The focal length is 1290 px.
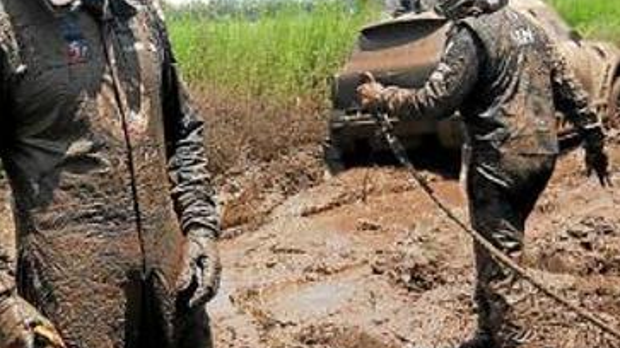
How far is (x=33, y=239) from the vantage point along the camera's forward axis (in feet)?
10.9

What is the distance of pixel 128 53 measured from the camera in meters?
3.47

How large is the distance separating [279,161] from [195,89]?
159 cm

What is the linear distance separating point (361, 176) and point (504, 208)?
512 centimetres

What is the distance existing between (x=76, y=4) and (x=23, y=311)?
0.79 meters

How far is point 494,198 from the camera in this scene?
18.6 feet

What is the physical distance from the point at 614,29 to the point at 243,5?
5158 mm

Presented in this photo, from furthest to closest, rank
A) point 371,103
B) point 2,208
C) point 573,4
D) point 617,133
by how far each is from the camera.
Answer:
point 573,4 > point 617,133 > point 2,208 > point 371,103

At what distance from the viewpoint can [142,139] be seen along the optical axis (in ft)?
11.3

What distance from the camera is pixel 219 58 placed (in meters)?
13.4

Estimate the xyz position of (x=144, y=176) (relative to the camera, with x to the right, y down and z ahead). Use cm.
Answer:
(-44, 1, 343)

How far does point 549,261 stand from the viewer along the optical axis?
7852 mm

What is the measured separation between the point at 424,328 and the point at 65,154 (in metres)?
3.77

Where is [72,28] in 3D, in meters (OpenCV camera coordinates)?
(-0.61, -0.37, 3.33)

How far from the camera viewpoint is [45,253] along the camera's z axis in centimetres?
332

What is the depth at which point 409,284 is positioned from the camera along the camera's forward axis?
25.0 ft

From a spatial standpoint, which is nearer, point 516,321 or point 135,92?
point 135,92

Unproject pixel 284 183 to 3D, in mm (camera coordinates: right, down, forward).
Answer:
(-213, 79, 10712)

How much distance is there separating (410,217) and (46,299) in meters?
6.35

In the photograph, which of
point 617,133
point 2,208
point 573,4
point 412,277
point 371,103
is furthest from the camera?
point 573,4

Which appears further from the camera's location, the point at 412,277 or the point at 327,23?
the point at 327,23

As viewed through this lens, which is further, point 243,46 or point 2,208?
point 243,46

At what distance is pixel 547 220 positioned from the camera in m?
9.08
